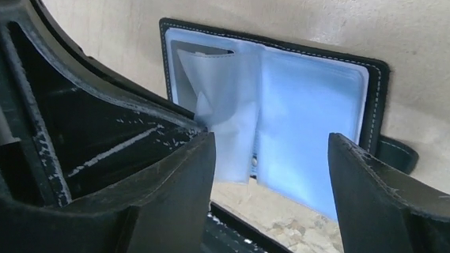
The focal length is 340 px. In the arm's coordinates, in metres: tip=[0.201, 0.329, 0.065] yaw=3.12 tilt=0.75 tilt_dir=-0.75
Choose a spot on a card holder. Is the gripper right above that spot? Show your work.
Card holder: pixel (276, 92)
Spot straight below the gripper: (321, 108)
Gap right in the image: about -0.028 m
Gap up in the image: about 0.002 m
Image right, in the arm's axes = (cos(yaw), sin(yaw)) = (cos(3.12), sin(3.12)) = (-1.000, 0.022)
Image up, in the arm's axes = (-sin(yaw), cos(yaw)) = (-0.022, -1.000)
Move = gap right * image right + gap up * image up = -0.028 * (-1.000, 0.022) + 0.002 * (-0.022, -1.000) = (0.028, -0.003) m
Target = tip + move = (0.201, 0.329) + (0.028, -0.003) = (0.229, 0.326) m
Length of the move = sqrt(0.028^2 + (-0.003)^2) = 0.028 m
Lined up (within 0.02 m)? 0.028 >= 0.02, so no
